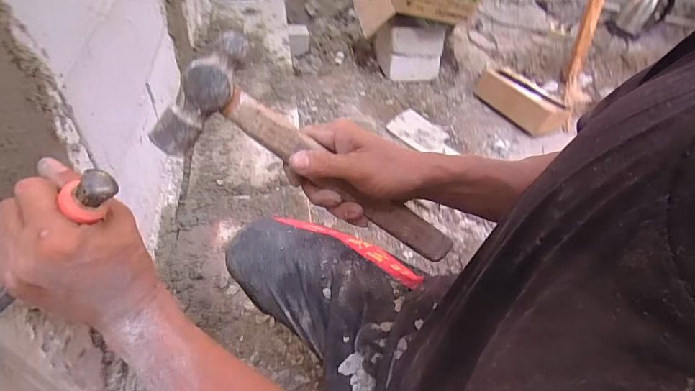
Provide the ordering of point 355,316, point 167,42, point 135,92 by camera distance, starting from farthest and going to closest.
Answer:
point 167,42 > point 135,92 > point 355,316

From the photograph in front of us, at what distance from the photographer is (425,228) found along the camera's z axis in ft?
1.37

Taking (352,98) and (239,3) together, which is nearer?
(352,98)

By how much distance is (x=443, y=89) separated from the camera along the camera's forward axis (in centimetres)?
154.0

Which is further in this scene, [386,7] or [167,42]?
[386,7]

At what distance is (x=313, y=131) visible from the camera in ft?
1.22

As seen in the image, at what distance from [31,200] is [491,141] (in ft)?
4.34

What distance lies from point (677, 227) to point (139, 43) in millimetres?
955

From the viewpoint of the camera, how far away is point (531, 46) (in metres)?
1.67

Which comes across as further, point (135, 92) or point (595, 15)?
point (595, 15)

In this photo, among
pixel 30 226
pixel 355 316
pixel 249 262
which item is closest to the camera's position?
pixel 30 226

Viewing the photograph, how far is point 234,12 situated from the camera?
171.8 cm

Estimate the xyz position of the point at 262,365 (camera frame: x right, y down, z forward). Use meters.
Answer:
(-0.150, 0.300, 0.728)

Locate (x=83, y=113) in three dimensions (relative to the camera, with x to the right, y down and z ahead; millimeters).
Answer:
(-383, -119, 600)

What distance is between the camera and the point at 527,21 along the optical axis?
1915 millimetres

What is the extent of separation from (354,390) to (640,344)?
426 mm

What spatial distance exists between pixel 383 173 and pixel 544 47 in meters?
1.63

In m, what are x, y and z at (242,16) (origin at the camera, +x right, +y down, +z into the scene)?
(-0.434, -0.742, 1.716)

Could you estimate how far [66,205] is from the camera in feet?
0.92

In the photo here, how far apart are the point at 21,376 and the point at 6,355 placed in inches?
1.49

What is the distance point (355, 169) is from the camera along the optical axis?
1.152ft

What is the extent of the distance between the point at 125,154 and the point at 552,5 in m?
1.92

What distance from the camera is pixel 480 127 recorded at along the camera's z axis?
1.43 metres
